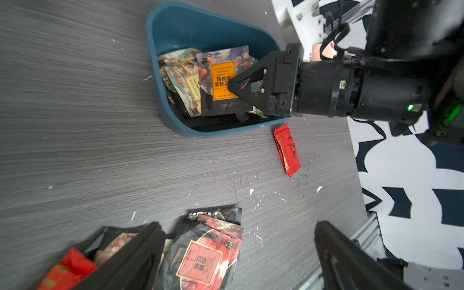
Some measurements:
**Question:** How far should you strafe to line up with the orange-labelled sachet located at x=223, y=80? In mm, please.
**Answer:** 17 left

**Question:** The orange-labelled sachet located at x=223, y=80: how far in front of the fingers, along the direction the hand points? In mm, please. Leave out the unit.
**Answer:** 182

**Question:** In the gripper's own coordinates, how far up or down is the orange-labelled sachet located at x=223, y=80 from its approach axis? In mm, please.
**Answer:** 54 up

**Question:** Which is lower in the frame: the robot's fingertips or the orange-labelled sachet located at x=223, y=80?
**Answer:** the robot's fingertips

